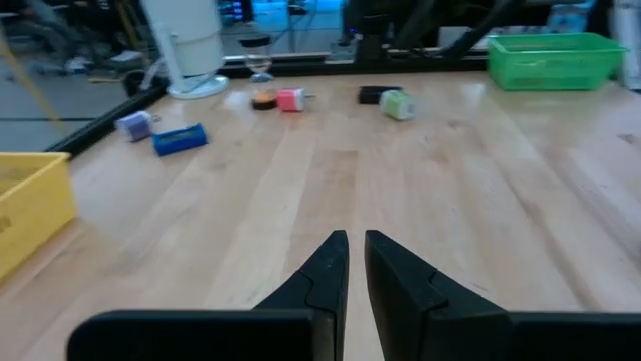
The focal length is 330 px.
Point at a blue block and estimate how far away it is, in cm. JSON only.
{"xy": [187, 138], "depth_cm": 38.8}
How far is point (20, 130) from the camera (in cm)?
256.7
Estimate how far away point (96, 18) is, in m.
3.401
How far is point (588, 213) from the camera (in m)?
0.257
